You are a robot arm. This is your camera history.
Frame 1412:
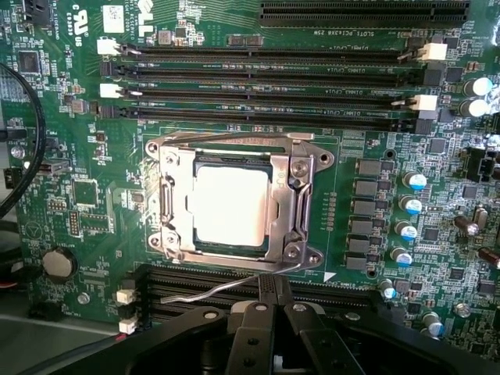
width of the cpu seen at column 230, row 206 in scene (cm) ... 4.2
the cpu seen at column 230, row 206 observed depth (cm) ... 16.5
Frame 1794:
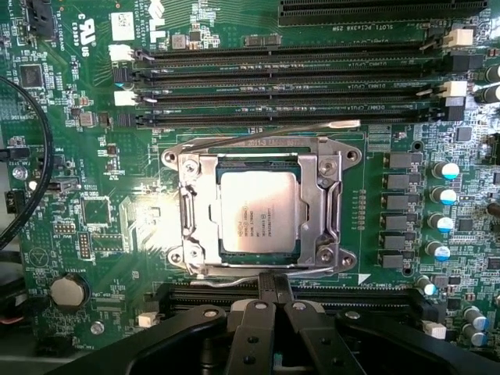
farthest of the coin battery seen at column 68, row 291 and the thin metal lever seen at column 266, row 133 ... coin battery
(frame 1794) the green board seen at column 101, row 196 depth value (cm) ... 17.1
